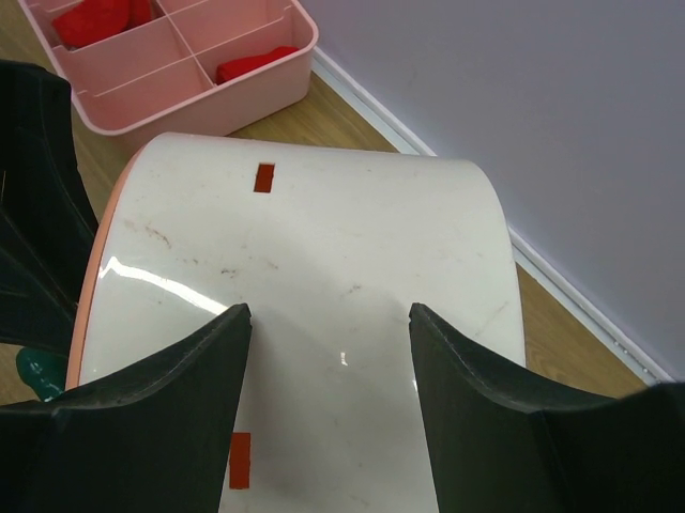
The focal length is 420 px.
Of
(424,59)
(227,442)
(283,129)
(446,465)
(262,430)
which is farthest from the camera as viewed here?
(283,129)

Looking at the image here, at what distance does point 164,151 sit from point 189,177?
0.92 inches

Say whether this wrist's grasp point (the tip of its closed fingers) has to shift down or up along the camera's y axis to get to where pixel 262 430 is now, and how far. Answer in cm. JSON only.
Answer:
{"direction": "down", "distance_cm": 4.1}

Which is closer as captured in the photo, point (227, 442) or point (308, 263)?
point (227, 442)

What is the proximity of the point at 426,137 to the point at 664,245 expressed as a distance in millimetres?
249

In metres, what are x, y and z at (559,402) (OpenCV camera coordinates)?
(0.033, 0.022, 0.064)

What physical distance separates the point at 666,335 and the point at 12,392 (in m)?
0.598

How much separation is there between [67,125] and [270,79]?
24.9 centimetres

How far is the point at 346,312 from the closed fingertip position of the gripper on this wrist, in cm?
1.0

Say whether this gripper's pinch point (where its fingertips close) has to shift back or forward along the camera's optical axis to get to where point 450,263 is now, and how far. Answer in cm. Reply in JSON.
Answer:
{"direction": "forward", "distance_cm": 2.0}

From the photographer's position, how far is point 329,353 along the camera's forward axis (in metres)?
0.153

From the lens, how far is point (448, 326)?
0.394 feet

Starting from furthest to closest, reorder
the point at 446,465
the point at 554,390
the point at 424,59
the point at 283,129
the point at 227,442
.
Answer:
the point at 283,129 > the point at 424,59 > the point at 227,442 > the point at 446,465 > the point at 554,390

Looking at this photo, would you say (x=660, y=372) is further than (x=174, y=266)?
Yes

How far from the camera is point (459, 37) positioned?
35.4 centimetres

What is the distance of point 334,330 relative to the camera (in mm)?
154

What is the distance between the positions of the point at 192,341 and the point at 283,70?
367 mm

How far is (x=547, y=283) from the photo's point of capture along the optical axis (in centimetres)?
44.0

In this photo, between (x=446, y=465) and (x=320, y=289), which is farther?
(x=320, y=289)

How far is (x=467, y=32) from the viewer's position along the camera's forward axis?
1.129 ft

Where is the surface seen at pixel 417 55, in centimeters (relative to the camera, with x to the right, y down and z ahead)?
(7.0, -19.7, 40.3)

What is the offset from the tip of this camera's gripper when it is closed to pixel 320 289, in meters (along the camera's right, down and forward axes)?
(-0.003, -0.008, 0.009)

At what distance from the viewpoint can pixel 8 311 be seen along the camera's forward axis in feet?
0.566

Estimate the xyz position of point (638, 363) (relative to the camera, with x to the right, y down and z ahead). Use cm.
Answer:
(29.7, 10.7, 42.0)

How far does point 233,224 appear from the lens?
0.166 metres

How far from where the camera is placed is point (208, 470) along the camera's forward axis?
10.2 centimetres

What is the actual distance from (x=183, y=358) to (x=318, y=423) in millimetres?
70
